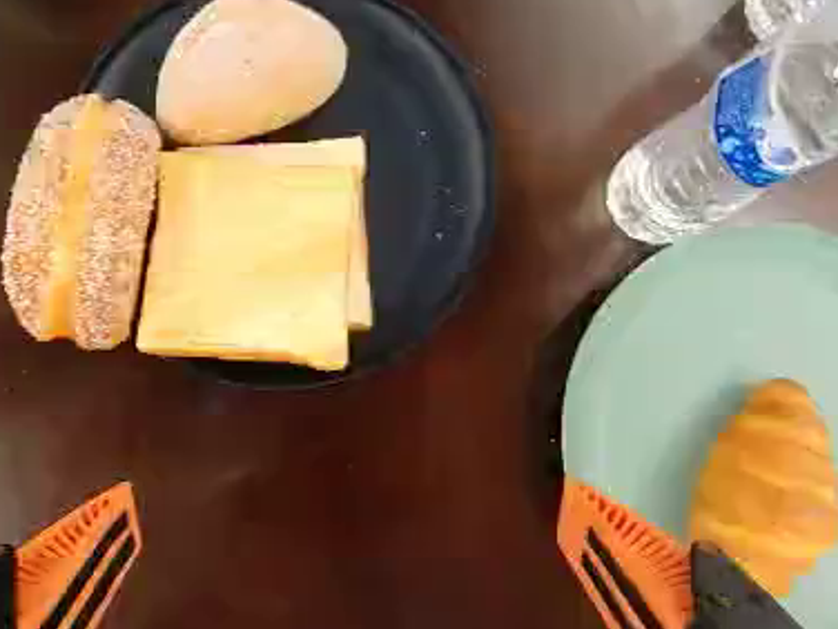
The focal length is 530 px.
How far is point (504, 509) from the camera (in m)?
0.312
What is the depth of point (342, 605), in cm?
30.3
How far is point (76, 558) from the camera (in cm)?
13.8
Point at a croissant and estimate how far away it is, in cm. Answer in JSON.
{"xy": [772, 485], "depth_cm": 27.6}
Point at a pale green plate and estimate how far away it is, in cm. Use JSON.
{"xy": [627, 389], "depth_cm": 31.1}
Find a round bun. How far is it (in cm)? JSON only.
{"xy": [252, 63], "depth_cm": 27.9}
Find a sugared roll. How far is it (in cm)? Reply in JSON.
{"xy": [83, 219], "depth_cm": 25.0}
